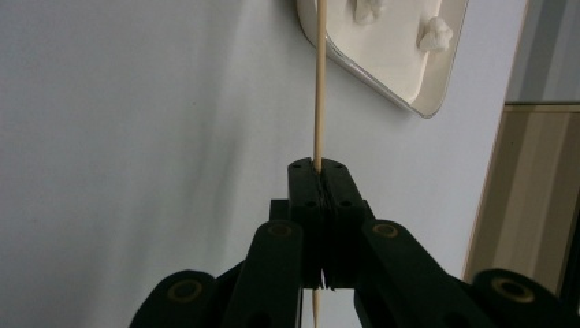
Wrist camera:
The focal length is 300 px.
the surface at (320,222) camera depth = 7.7 centimeters.
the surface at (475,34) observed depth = 29.3 centimeters.
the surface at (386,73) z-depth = 19.4 centimeters.
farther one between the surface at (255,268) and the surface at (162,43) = The surface at (162,43).
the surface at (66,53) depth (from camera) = 8.6 centimeters.
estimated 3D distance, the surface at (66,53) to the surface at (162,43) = 2.9 centimeters.
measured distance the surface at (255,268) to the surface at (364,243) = 2.6 centimeters.
